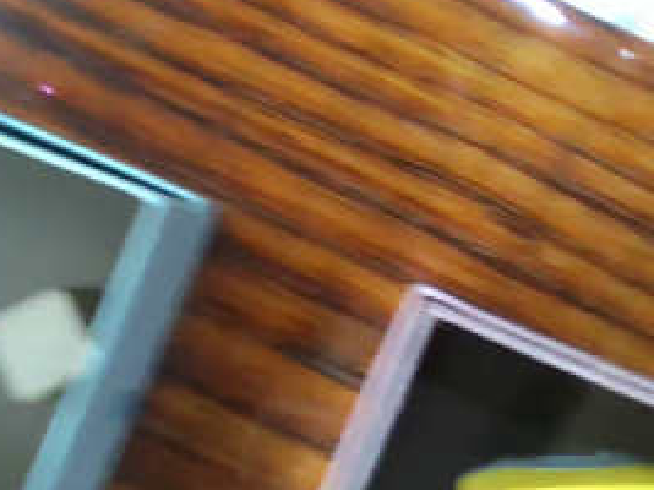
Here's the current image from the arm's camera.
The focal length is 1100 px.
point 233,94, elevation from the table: 0.0 in.
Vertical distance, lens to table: 15.7 in.
